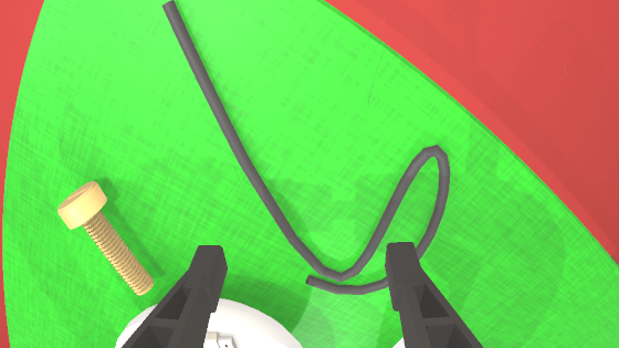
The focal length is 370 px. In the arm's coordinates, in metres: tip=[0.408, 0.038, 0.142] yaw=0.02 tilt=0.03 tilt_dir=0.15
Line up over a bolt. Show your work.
Bolt: pixel (104, 234)
Where the gripper would land: (306, 173)
Offset right in the image ≈ -0.122 m
Offset up in the image ≈ -0.024 m
Image right, in the arm's axes = (cos(yaw), sin(yaw)) = (cos(0.02), sin(0.02)) = (1.000, 0.020)
Image up, in the arm's axes = (-sin(yaw), cos(yaw)) = (-0.020, 1.000)
Move = offset right * image right + offset up * image up = -0.122 * (1.000, 0.020) + (-0.024) * (-0.020, 1.000) = (-0.122, -0.026) m
Goal = tip + move = (0.408, 0.038) + (-0.122, -0.026) = (0.286, 0.012) m
Length of the move = sqrt((-0.122)^2 + (-0.026)^2) = 0.125 m
Lined up already (within 0.02 m)? 0.125 >= 0.02, so no
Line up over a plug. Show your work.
Plug: pixel (218, 346)
Where the gripper would land: (306, 173)
Offset right in the image ≈ -0.074 m
Offset up in the image ≈ -0.133 m
Image right, in the arm's axes = (cos(yaw), sin(yaw)) = (cos(0.02), sin(0.02)) = (1.000, 0.020)
Image up, in the arm's axes = (-sin(yaw), cos(yaw)) = (-0.020, 1.000)
Move = offset right * image right + offset up * image up = -0.074 * (1.000, 0.020) + (-0.133) * (-0.020, 1.000) = (-0.071, -0.134) m
Goal = tip + move = (0.408, 0.038) + (-0.071, -0.134) = (0.337, -0.096) m
Length of the move = sqrt((-0.071)^2 + (-0.134)^2) = 0.152 m
Lined up already (within 0.02 m)? 0.152 >= 0.02, so no
